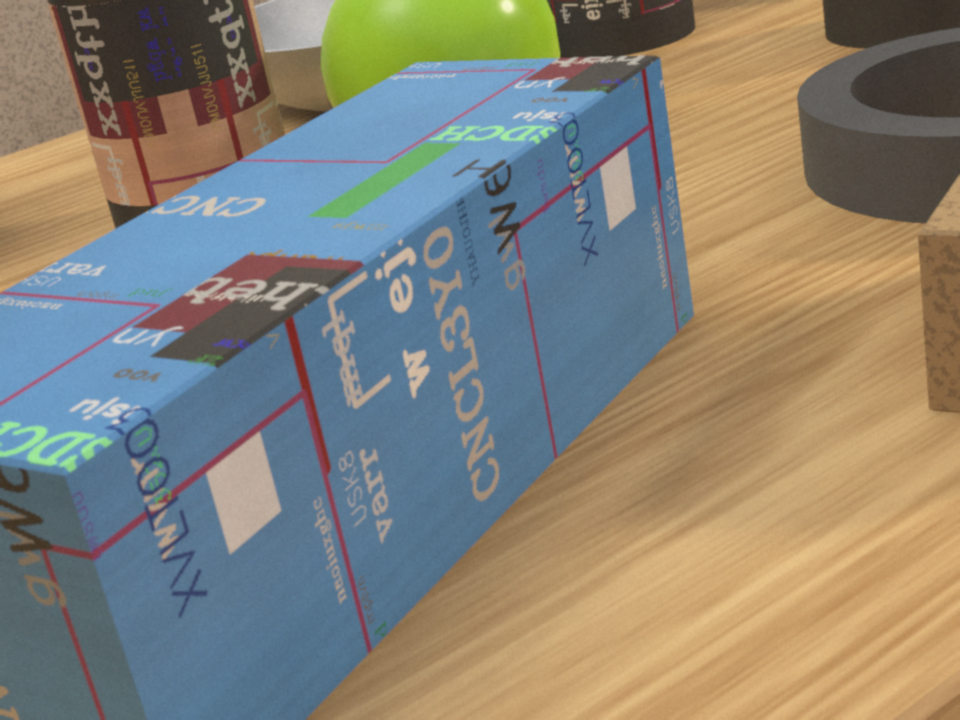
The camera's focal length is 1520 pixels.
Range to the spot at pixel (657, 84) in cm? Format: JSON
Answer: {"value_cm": 34.4}
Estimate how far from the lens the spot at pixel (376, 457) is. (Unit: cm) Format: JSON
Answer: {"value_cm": 26.4}
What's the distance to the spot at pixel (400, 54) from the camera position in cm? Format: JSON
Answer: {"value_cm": 46.9}
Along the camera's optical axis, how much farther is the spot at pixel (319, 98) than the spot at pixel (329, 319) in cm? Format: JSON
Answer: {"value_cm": 34.1}
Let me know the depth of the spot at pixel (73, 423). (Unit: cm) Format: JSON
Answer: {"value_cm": 21.7}
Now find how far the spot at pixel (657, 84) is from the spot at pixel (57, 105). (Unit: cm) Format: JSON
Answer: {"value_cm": 359.2}
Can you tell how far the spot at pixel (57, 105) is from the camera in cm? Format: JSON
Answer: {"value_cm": 372.5}
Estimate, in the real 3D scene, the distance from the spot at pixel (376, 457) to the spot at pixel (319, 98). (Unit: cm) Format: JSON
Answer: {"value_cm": 35.0}
